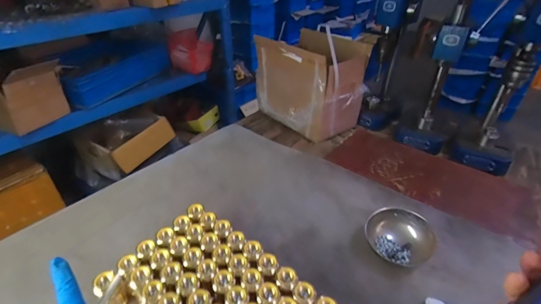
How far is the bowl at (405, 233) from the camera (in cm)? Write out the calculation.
Endpoints: (365, 236), (435, 236)
Real span ≈ 12.2 cm
Span in the image = 435 - 365 = 70 px
Focal length ≈ 300 px
Distance = focal length * real span / span in the image = 300 * 12.2 / 70 = 52.3 cm
